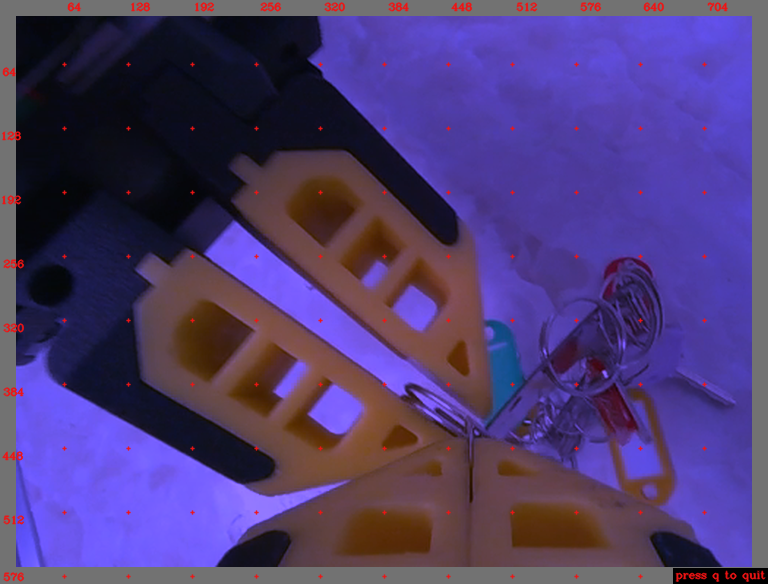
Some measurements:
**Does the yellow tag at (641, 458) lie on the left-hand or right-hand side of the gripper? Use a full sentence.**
In the photo, the yellow tag at (641, 458) is found to the right of the gripper.

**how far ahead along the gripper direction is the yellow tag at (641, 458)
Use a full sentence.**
Moving straight along its axis, the tool tip reaches the level of the yellow tag at (641, 458) after 0.107 m.

